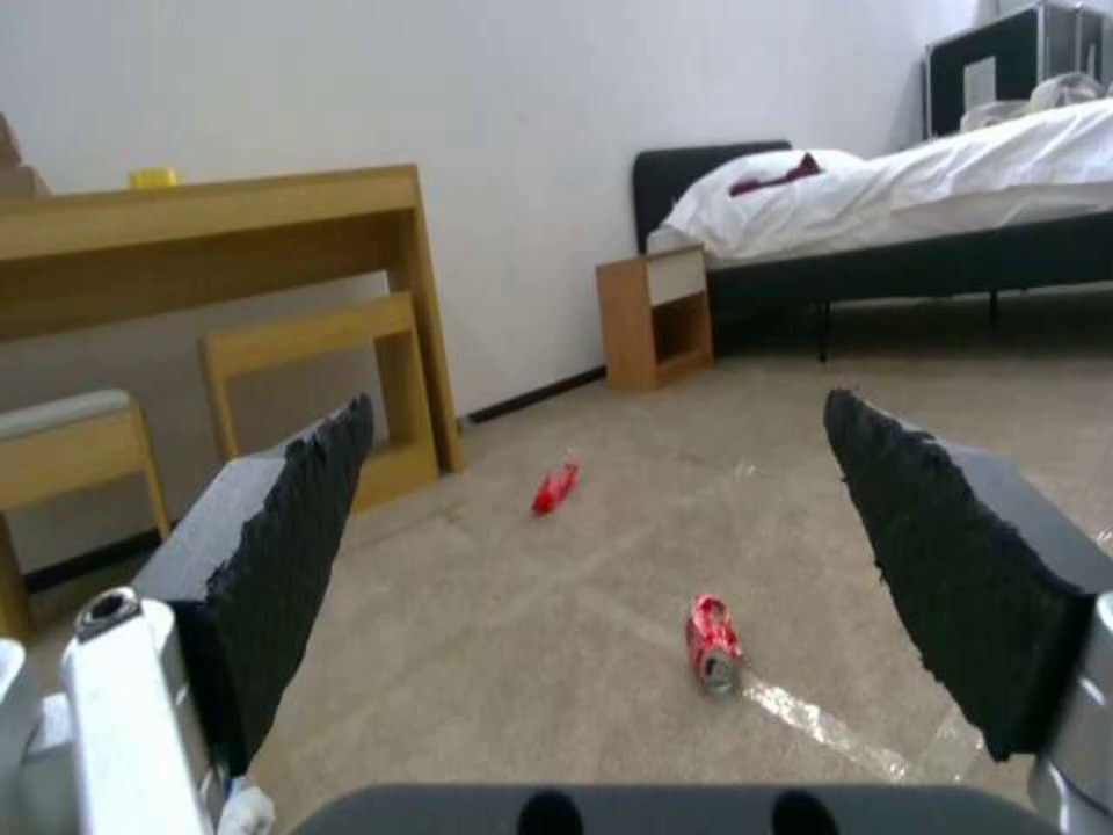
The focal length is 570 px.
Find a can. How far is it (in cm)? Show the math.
Location: (711, 643)
Endpoints: (687, 646), (737, 638)
Size in pixels = √((737 - 687)² + (646 - 638)²) = 51 px
Real size ≈ 7.1 cm
Distance = focal length × real size / size in pixels = 570 × 7.1 / 51 = 79.4 cm
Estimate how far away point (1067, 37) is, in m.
4.439
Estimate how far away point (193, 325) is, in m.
1.859
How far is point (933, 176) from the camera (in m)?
1.880
